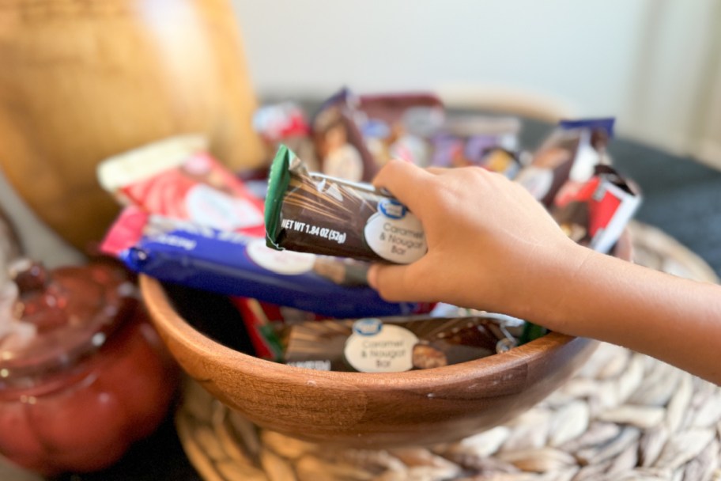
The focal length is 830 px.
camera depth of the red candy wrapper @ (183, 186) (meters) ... 0.513
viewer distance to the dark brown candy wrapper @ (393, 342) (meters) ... 0.397
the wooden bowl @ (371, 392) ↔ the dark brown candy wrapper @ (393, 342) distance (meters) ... 0.056
